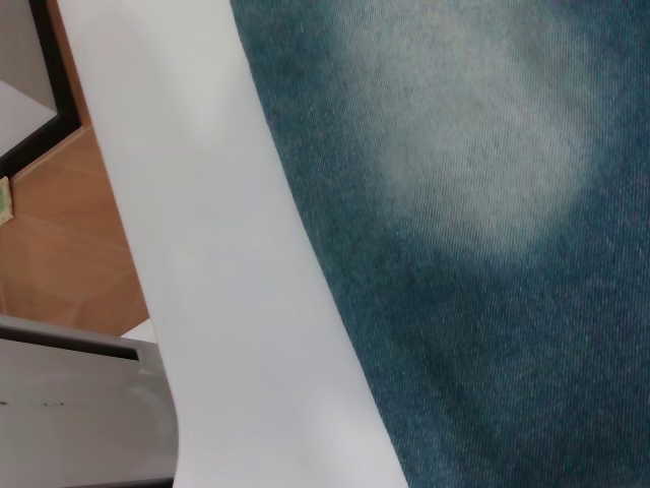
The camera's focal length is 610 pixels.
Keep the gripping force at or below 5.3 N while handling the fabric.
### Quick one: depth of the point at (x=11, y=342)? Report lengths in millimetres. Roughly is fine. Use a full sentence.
In this image, the depth of the point at (x=11, y=342) is roughly 562 millimetres.

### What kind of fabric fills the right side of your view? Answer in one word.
Denim

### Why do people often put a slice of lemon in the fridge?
To absorb bad smells

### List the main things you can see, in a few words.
faded denim, white surface, brown floor, grey-and-black objects

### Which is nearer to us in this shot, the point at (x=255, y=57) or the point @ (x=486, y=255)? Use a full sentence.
From the camera's viewpoint, the closer of the point at (x=255, y=57) and the point @ (x=486, y=255) is the point @ (x=486, y=255).

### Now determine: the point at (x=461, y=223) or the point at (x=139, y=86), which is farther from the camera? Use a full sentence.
As for the point at (x=461, y=223) and the point at (x=139, y=86), the farther away is the point at (x=139, y=86).

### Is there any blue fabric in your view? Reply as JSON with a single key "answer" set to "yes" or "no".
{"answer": "yes"}

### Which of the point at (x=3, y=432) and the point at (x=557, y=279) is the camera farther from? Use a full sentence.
Comparing the point at (x=557, y=279) and the point at (x=3, y=432), the more distant object is the point at (x=3, y=432).

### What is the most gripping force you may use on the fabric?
The gripping force may be at most 5.3 N.

